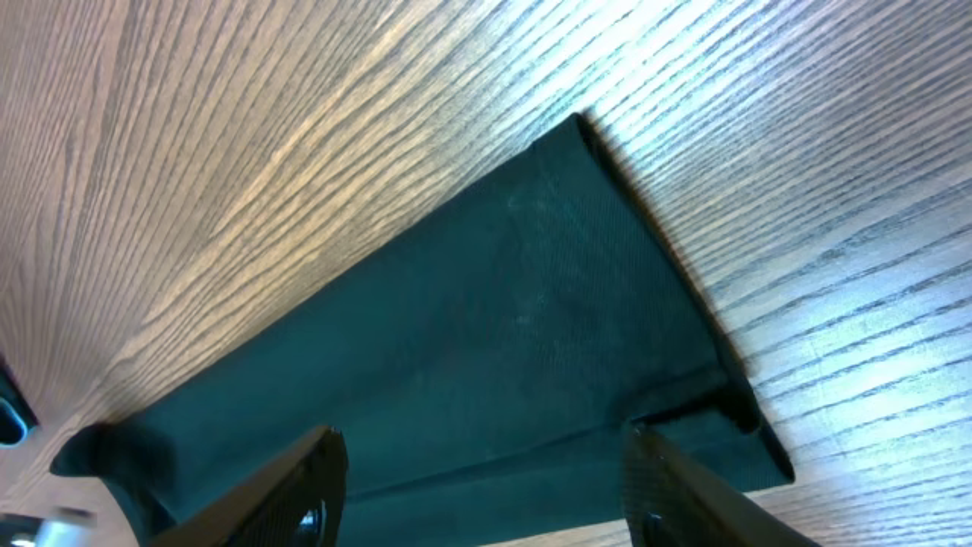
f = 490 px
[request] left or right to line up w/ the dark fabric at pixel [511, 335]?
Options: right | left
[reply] right
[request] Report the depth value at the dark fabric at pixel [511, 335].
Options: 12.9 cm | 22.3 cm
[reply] 22.3 cm
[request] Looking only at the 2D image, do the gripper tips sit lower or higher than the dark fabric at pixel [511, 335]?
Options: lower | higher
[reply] lower
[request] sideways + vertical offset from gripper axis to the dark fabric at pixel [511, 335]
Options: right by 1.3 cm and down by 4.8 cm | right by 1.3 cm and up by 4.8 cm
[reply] right by 1.3 cm and down by 4.8 cm
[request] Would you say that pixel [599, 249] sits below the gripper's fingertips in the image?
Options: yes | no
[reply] no
